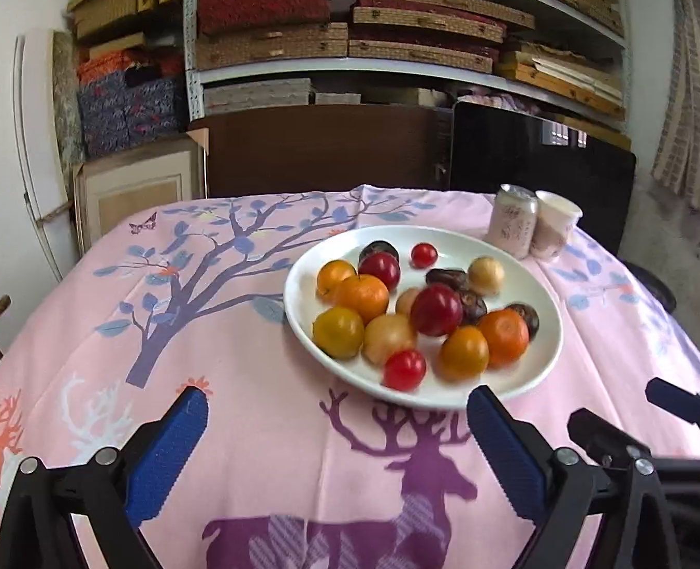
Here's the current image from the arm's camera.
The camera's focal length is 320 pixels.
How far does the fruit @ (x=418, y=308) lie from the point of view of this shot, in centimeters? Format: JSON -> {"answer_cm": 22.1}
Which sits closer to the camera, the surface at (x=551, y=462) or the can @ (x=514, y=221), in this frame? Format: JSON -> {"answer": "surface at (x=551, y=462)"}
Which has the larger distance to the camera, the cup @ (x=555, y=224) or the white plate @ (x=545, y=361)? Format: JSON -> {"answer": "cup"}
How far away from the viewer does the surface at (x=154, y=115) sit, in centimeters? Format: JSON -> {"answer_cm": 97.2}
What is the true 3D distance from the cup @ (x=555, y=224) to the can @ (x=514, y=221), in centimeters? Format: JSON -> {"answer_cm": 6.4}
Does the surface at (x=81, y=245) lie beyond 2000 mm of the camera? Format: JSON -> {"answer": false}
